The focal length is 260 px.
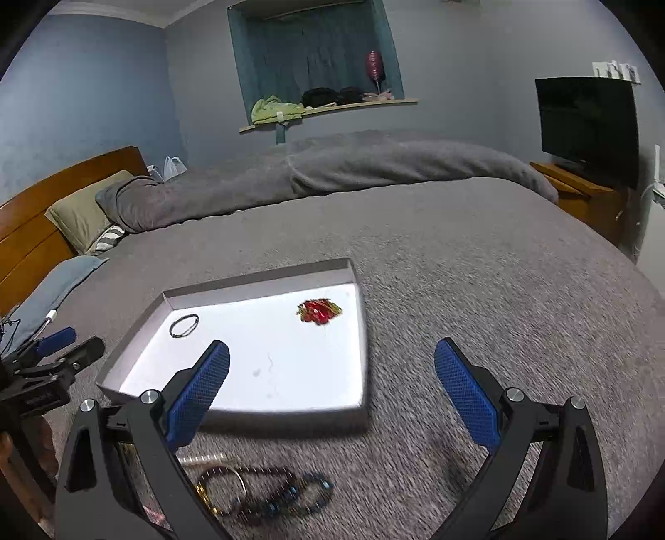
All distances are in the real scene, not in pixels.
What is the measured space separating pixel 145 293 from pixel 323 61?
9.334 feet

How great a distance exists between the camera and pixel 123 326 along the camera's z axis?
1.113ft

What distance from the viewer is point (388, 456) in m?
0.132

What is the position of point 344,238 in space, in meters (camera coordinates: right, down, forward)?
(0.025, -0.058, 0.436)

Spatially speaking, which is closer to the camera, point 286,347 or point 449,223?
point 286,347

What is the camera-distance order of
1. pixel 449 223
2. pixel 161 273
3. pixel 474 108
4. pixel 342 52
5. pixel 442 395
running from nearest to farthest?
pixel 442 395 < pixel 449 223 < pixel 161 273 < pixel 474 108 < pixel 342 52

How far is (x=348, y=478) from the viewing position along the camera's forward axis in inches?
4.94

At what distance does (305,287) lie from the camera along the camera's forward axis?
316 mm

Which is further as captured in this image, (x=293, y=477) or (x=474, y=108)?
(x=474, y=108)

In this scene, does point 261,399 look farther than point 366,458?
Yes

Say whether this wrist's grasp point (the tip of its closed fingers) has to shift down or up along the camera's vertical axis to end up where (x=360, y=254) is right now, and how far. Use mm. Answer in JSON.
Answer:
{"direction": "up", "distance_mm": 63}

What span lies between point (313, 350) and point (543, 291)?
0.253m

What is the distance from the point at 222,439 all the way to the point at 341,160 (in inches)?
28.28

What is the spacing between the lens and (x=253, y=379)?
212 millimetres

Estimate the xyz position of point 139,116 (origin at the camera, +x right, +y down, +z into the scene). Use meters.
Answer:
(-1.618, -1.328, 1.407)

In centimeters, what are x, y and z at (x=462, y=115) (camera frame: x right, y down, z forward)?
(120.4, -142.1, 176.4)

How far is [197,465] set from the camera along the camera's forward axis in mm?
135

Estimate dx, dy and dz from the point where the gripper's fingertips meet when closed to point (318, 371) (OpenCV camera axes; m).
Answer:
(-0.010, 0.048, 0.079)

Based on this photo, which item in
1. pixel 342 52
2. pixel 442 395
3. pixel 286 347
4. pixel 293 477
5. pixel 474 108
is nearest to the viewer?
pixel 293 477

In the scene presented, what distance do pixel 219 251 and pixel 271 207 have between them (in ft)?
0.822

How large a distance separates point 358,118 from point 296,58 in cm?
115.9

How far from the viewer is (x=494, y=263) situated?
0.908 ft

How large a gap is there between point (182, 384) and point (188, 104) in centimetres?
279.5

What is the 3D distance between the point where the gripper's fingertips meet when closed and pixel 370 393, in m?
0.080

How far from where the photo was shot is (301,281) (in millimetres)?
314

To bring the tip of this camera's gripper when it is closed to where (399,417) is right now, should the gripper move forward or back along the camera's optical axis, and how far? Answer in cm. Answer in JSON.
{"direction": "forward", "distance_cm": 2.5}

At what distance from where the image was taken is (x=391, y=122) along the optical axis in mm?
1922
